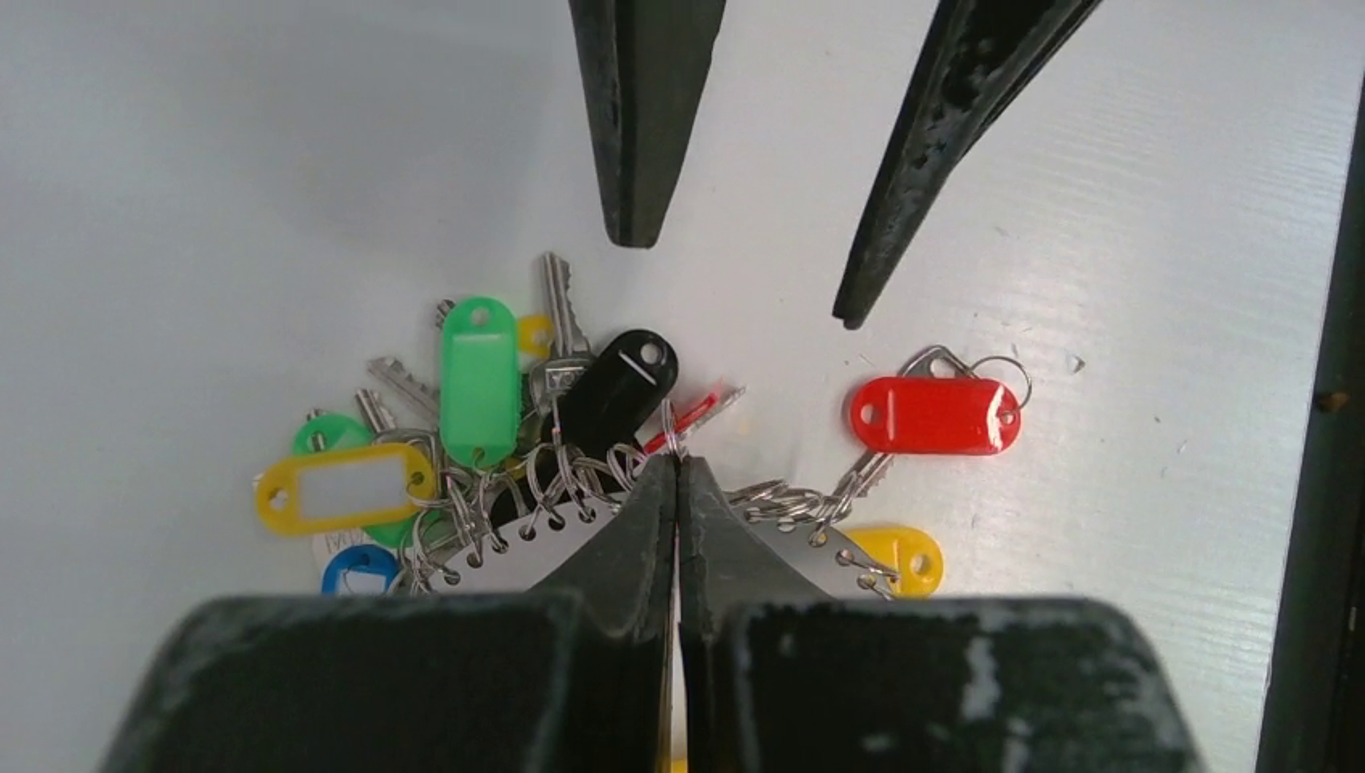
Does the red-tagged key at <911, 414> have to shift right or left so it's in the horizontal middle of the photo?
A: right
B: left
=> B
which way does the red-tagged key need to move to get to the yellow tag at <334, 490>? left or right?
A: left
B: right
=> A
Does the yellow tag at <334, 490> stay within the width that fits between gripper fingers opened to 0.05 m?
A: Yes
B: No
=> A
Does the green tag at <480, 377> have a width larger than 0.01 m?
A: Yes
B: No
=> A
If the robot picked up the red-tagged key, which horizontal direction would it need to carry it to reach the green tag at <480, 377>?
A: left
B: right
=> A
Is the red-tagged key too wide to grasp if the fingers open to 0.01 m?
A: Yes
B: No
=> A
